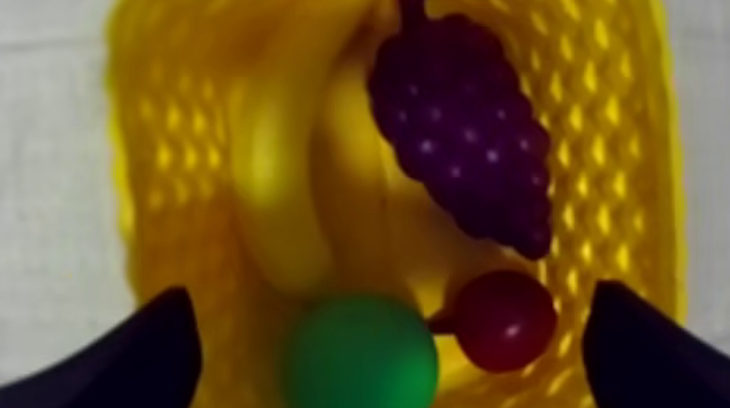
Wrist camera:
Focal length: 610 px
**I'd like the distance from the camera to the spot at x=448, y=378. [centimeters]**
27.4 centimeters

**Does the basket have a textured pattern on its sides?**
Yes, it does.

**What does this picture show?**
A robot gripper's dark fingers are over a yellow basket holding what look like toy fruits, on a pale surface.

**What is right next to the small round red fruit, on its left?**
A round green object is just to the left of the red fruit.

